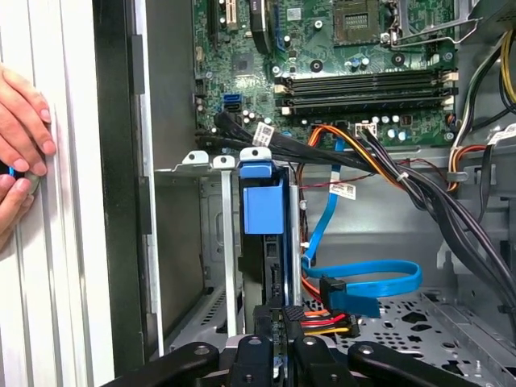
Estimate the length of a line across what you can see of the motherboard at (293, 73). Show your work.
True span ≈ 23.9 cm
Edge pixels: (195, 73), (455, 73)
Span in pixels = 455 - 195 = 260 px
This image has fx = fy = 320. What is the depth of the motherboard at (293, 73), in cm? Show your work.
Depth = focal length × true span / span in pixels = 320 × 23.9 / 260 = 29.4 cm
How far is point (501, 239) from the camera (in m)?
0.29
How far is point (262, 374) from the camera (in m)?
0.09
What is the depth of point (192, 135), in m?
0.30
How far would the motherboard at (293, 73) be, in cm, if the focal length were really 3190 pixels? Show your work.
Depth = focal length × true span / span in pixels = 3190 × 23.9 / 260 = 293.2 cm
